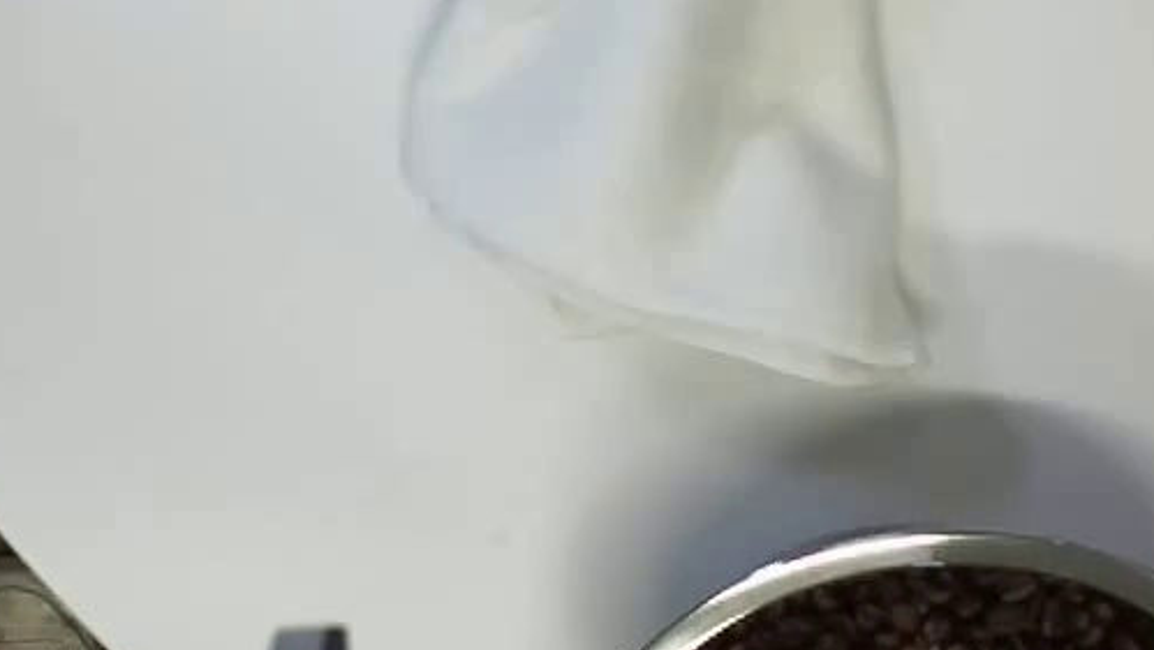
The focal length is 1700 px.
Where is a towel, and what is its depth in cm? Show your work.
Location: (644, 95)
Edges: (422, 48), (878, 7)
Apparent size = sqrt((878 - 422)**2 + (48 - 7)**2) = 458 px
Actual size ~ 11.9 cm
Distance = focal length * actual size / apparent size = 1700 * 11.9 / 458 = 44.2 cm
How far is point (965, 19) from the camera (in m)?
0.45
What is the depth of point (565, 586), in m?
0.54
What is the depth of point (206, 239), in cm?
48.1
